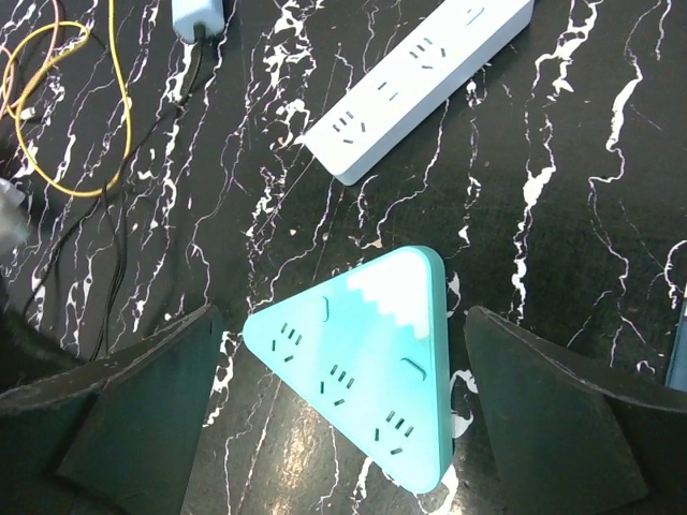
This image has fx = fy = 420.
If you pan a magnifier downward starting at the photo's top edge, which of the teal triangular socket block @ (359, 342) or the white power strip @ (464, 32) does it pass over first?
the white power strip
Which side, right or left, should the arm veer to deliberately nudge the white power strip @ (464, 32)?
right
If I tell someone standing where the camera is to look left of the teal triangular socket block @ (359, 342) to find the white power strip @ (464, 32), is that correct advice?
no
